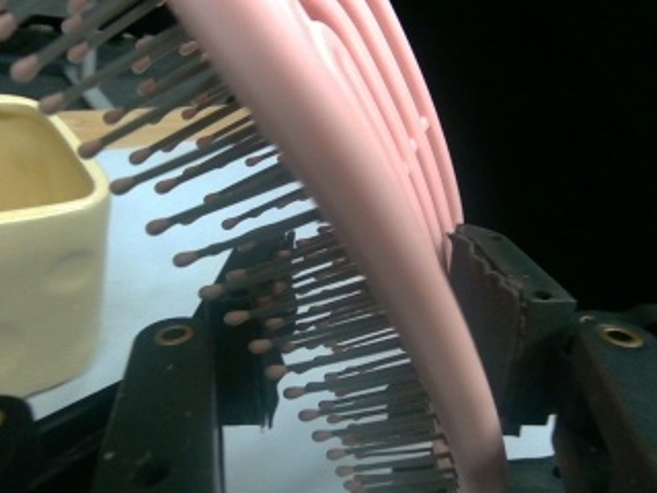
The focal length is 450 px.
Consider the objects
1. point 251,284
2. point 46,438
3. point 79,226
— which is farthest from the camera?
point 79,226

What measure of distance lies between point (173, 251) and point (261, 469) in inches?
6.27

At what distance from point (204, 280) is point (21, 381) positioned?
4.95 inches

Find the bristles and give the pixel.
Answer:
(204,206)

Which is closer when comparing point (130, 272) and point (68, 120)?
point (130, 272)

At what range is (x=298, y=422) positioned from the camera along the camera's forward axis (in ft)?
0.808

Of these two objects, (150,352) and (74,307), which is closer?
(150,352)

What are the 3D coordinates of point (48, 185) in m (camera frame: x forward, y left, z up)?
(0.205, 0.130, 0.028)

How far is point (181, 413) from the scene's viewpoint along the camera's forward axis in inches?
2.26

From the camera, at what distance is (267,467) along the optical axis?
8.76 inches

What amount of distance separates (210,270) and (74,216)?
0.513 ft

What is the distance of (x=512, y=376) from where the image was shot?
0.253ft

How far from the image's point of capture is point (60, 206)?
0.503ft

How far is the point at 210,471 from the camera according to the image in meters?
0.049

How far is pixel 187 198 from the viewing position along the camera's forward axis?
36.3cm

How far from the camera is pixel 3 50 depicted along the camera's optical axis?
1607 millimetres

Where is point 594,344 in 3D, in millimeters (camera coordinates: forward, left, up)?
(68, -41, -15)

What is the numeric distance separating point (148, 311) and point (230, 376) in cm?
20.6
